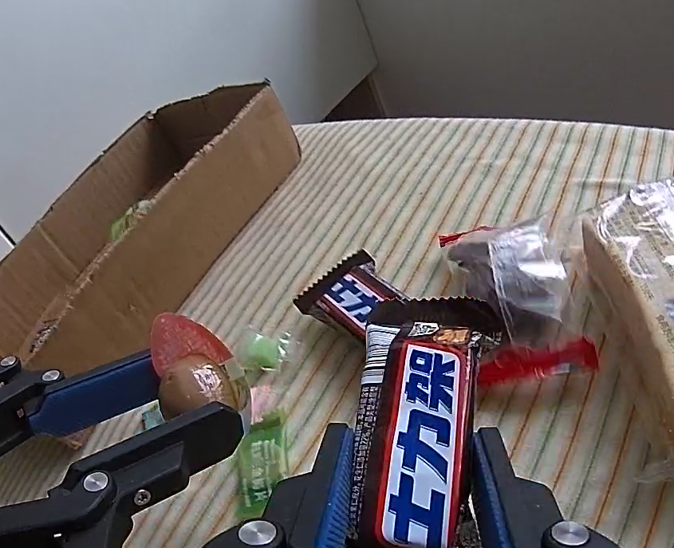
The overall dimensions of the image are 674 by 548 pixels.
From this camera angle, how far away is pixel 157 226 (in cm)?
25.7

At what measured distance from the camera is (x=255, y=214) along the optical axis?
1.073 feet

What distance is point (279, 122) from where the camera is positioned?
1.065 ft

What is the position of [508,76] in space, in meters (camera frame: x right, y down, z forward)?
(0.251, -0.308, 0.677)

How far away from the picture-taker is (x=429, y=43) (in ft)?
2.325

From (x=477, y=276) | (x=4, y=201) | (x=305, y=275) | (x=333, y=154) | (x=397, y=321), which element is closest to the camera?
(x=397, y=321)

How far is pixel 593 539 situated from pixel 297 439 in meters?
0.141

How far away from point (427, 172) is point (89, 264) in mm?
286

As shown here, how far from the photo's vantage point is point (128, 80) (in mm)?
459

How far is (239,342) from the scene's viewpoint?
246 mm

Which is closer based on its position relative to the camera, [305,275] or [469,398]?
[469,398]

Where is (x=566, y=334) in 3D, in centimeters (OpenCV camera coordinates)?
(8.0, 2.1, 15.8)

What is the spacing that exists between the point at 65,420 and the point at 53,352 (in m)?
0.087

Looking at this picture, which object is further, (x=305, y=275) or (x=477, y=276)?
(x=305, y=275)

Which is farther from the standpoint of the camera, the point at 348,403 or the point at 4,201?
the point at 4,201

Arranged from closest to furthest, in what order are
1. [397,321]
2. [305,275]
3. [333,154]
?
[397,321] → [305,275] → [333,154]

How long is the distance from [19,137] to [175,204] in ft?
0.821

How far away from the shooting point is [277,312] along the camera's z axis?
9.86 inches

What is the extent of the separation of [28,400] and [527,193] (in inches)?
9.56

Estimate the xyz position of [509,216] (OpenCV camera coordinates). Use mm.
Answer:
(85, -30, 234)

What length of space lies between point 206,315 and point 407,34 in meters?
0.628

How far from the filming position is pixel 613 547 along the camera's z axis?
0.205 ft

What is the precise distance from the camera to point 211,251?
29.8 cm
